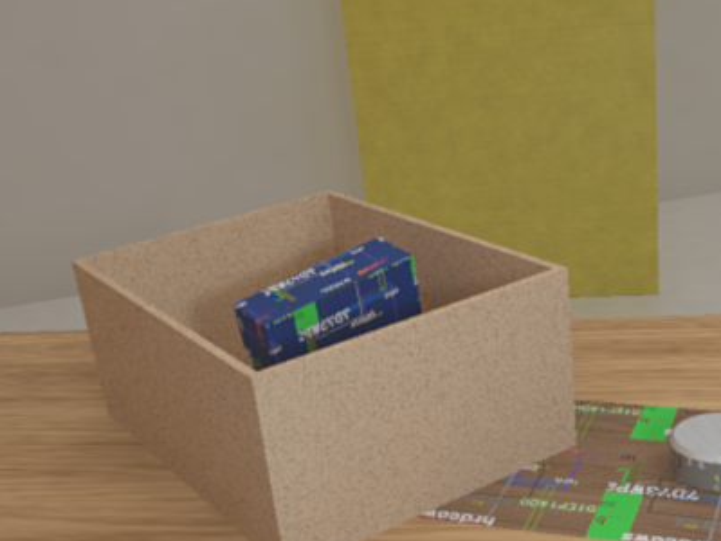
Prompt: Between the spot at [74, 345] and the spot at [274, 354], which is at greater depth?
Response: The spot at [74, 345], it's more distant.

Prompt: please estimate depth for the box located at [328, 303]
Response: It's about 102.1 cm away.

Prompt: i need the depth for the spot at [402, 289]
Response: I'd say 106.5 cm.

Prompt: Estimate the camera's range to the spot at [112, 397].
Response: It's roughly 117.1 cm from the lens.

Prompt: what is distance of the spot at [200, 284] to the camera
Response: I'd say 122.3 cm.

